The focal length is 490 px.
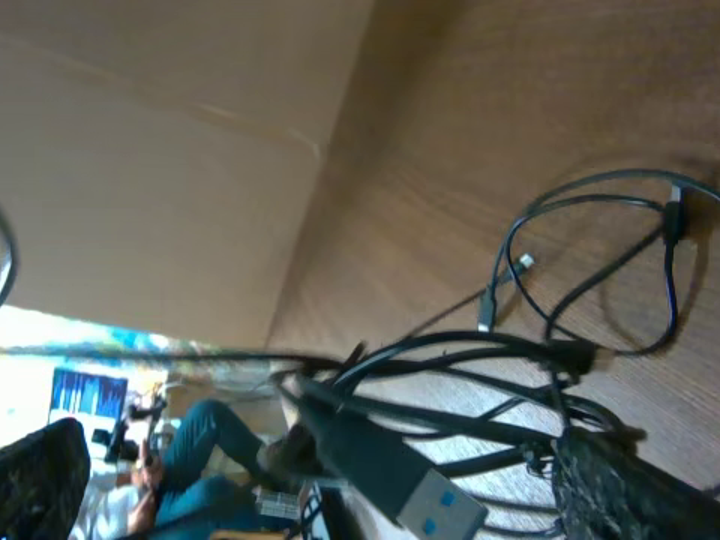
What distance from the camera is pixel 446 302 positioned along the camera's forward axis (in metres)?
0.434

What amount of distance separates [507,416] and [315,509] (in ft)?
0.909

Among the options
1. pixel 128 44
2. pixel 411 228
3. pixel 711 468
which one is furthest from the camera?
pixel 128 44

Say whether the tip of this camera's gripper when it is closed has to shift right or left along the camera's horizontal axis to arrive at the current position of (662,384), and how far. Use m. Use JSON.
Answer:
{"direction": "right", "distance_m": 0.159}

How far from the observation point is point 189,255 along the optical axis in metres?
0.831

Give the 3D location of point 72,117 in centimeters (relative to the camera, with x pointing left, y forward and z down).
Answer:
(43.1, 69.6, -22.8)

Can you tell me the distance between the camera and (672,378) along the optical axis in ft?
0.821

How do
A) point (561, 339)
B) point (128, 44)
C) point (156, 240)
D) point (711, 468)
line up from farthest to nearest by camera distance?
point (156, 240) > point (128, 44) > point (561, 339) > point (711, 468)

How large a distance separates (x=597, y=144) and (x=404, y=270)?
23.4 centimetres

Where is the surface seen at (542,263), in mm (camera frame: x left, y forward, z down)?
(-125, 345, -5)

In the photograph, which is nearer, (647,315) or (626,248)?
(647,315)

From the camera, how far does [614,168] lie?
309 mm

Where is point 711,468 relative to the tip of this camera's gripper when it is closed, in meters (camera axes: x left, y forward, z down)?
(-0.163, 0.133, 0.054)

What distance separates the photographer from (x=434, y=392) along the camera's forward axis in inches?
16.57

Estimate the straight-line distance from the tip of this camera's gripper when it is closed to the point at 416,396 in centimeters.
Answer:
36.4

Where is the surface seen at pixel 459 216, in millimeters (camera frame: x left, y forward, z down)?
(-89, 446, -48)

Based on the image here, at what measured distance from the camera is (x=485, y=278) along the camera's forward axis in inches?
15.57

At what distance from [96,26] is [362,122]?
15.95 inches

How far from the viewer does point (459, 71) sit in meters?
0.501

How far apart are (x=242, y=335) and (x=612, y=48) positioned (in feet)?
2.474

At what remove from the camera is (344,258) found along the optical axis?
670 millimetres

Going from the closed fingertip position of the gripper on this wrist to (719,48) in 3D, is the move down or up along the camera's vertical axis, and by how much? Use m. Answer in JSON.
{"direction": "up", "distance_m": 0.151}

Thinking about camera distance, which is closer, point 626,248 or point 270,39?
point 626,248

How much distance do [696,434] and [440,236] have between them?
0.269 meters

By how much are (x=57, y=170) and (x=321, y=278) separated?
1.443 ft

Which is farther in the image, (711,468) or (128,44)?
(128,44)

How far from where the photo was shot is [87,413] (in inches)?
93.63
